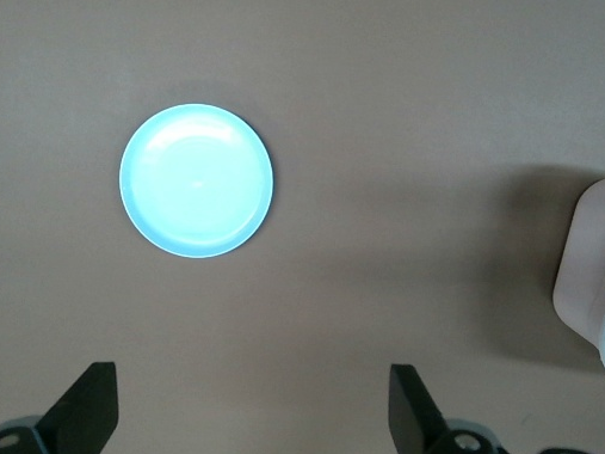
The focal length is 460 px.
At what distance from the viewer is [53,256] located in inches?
22.69

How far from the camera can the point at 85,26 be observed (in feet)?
1.75

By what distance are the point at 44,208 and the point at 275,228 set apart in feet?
0.96

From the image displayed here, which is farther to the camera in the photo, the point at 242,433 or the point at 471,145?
the point at 242,433

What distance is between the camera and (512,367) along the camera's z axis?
0.62 meters

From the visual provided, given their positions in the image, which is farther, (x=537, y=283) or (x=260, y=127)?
(x=537, y=283)

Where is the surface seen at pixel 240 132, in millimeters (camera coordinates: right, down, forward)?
(-75, -114, 551)

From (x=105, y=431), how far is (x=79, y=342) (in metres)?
0.52

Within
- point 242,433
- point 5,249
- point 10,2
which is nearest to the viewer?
point 10,2

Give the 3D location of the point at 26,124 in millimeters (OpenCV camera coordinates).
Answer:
(-340, -126, 549)

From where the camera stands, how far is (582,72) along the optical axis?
567 mm

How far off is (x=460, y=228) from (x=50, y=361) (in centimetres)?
56.0

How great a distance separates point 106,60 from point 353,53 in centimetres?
29.8

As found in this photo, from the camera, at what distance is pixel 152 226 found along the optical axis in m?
0.57

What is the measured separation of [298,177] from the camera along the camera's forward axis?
1.881 feet

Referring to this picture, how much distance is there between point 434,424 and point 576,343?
0.61 m

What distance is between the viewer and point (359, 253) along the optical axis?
1.943ft

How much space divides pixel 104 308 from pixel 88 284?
37 mm

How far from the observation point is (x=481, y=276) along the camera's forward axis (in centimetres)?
60.3

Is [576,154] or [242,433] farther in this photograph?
[242,433]

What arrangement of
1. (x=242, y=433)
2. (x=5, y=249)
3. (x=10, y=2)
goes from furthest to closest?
(x=242, y=433) → (x=5, y=249) → (x=10, y=2)

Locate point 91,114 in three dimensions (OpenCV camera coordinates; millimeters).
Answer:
(-259, -138, 550)

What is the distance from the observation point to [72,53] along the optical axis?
0.54m
